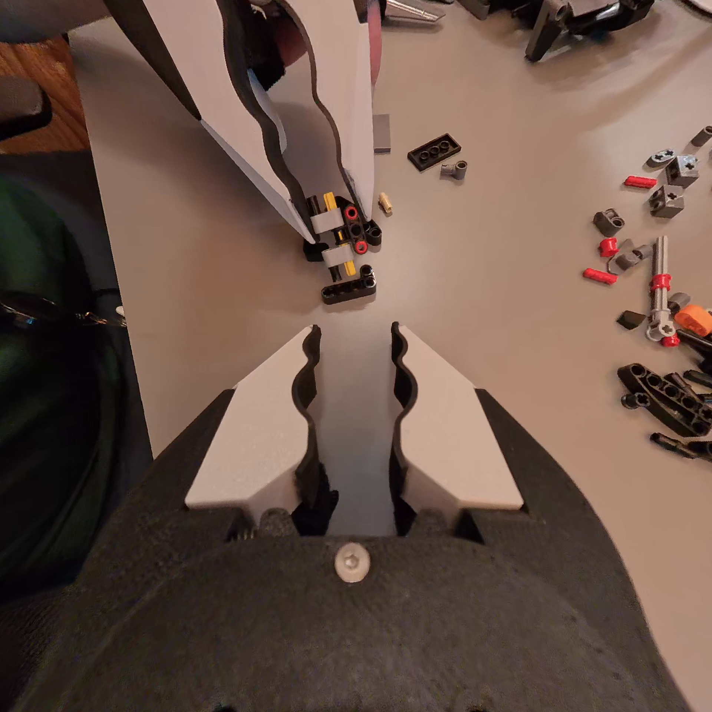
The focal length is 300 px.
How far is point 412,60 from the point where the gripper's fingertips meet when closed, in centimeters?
22.9

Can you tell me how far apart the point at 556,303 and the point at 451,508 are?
0.148 metres

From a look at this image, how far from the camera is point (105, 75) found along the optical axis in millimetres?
242

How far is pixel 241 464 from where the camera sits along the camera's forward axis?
6.9 centimetres

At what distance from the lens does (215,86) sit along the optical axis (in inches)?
4.50

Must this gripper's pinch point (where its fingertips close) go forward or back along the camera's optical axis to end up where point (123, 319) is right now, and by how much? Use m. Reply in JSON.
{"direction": "forward", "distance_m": 0.090}

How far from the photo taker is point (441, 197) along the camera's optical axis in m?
0.189

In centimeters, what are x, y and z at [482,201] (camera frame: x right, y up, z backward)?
(7.9, 9.6, -18.7)

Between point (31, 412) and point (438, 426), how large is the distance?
0.230m

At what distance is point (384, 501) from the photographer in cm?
13.9

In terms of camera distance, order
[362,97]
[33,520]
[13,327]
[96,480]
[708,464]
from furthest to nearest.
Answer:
[96,480] > [33,520] > [13,327] > [708,464] > [362,97]

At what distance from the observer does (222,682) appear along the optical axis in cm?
3.8

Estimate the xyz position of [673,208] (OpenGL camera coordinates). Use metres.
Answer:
(0.179, 0.083, -0.169)

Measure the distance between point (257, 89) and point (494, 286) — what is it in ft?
0.504

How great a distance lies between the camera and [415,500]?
7.3cm

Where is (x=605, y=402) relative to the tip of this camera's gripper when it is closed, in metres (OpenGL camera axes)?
(0.122, -0.038, 0.006)

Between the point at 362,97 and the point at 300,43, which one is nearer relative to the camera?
the point at 362,97

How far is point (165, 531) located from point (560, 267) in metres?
0.208

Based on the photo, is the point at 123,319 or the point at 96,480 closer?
the point at 96,480

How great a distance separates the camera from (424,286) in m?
0.172

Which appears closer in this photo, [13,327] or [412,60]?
[13,327]

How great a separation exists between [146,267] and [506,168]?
0.778ft

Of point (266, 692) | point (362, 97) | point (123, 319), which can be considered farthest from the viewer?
point (123, 319)

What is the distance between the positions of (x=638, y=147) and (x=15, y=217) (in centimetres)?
38.7

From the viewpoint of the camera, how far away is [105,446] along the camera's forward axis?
215 mm

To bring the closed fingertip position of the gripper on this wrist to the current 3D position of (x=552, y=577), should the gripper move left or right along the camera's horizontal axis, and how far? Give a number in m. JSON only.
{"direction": "right", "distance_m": 0.033}

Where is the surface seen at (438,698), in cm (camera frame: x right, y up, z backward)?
(1.0, -4.2, -3.7)
